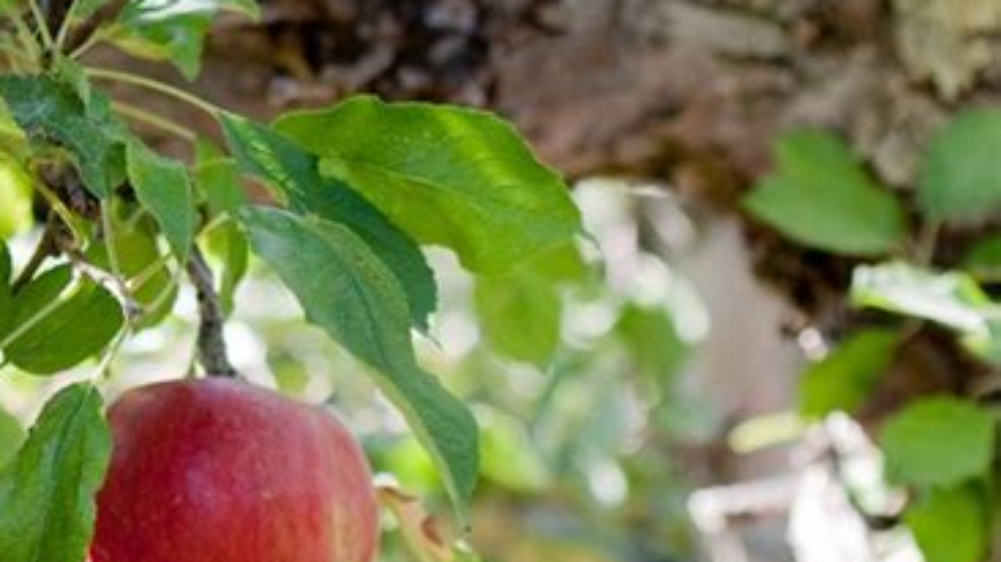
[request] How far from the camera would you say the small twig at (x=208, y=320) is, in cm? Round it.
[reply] 94 cm.
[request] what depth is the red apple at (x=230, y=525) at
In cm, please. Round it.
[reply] 92 cm from the camera.
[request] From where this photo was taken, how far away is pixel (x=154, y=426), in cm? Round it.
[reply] Pixel (x=154, y=426) sits about 93 cm away.
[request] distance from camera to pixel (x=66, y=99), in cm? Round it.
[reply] It's about 85 cm away.
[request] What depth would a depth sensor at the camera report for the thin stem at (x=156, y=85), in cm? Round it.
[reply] The thin stem at (x=156, y=85) sits about 93 cm away.
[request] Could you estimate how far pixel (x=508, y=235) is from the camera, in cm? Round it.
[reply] Depth: 92 cm.
